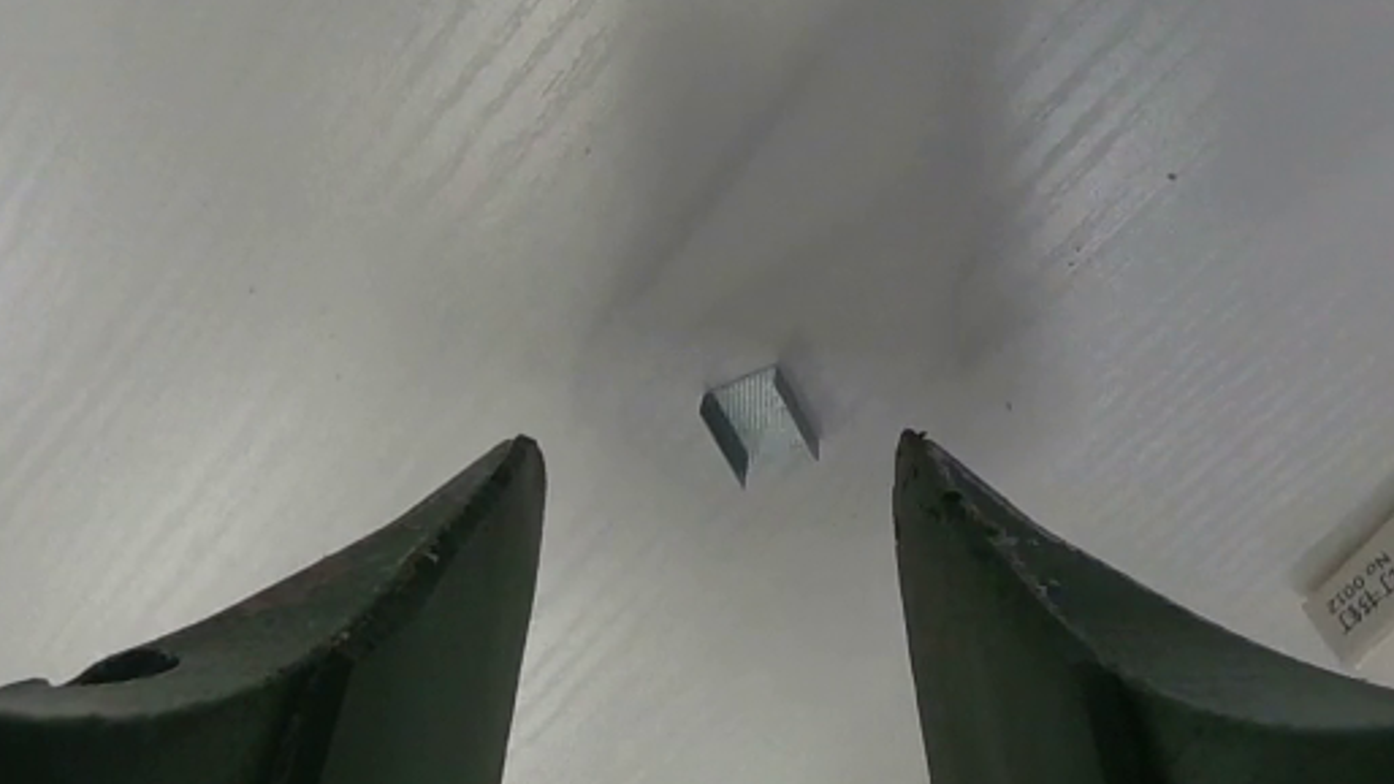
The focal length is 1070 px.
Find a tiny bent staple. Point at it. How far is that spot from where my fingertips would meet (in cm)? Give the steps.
Where the fingertips would meet: pixel (716, 463), depth ≈ 14.9 cm
Tiny bent staple: pixel (758, 424), depth ≈ 16.3 cm
Ahead = object depth - fingertip depth = 16.3 - 14.9 = 1.4 cm
Right of the fingertips ≈ 0.6 cm
Down from the fingertips ≈ -0.4 cm
Straight-line distance = √(ahead² + right² + down²) = √(1.4² + 0.6² + (-0.4)²) = 1.6 cm
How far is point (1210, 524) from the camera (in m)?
0.164
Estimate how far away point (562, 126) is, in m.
0.145
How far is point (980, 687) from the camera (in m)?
0.100
